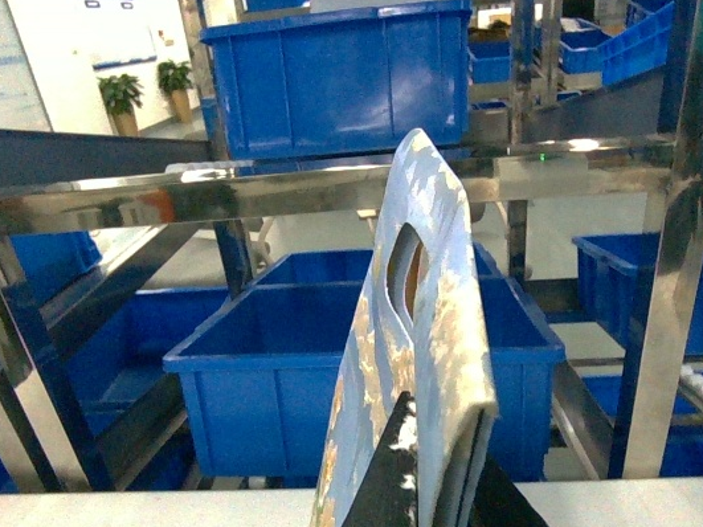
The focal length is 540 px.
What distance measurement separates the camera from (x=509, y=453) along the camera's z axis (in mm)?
603

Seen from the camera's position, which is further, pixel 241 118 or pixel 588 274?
pixel 588 274

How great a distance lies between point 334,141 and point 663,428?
1.684ft

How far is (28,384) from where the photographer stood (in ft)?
1.91

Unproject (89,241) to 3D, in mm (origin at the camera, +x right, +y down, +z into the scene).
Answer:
(-423, -34, 876)

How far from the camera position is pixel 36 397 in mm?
589

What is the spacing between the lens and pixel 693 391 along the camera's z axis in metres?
0.80

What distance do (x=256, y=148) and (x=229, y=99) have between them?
71 millimetres

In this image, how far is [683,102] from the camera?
0.38 m

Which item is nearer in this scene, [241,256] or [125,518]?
[125,518]

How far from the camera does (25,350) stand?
0.56 m

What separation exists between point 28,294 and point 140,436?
31.2 cm

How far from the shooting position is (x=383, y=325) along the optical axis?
0.14m

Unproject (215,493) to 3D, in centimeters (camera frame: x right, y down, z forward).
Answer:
(-15.3, 26.0, 59.0)

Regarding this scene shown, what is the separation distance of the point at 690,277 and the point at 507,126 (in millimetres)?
654

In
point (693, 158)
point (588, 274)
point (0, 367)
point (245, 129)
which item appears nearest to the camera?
point (693, 158)

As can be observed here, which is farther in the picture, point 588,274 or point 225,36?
point 588,274

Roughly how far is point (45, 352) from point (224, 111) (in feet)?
1.23

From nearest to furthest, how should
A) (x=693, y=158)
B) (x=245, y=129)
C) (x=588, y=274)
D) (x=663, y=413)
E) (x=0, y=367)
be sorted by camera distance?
(x=693, y=158)
(x=663, y=413)
(x=0, y=367)
(x=245, y=129)
(x=588, y=274)

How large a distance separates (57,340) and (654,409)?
0.69m

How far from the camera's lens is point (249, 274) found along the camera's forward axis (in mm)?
1215

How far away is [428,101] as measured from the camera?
694mm

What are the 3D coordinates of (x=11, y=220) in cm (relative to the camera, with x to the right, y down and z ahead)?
(-31.3, -3.9, 50.2)
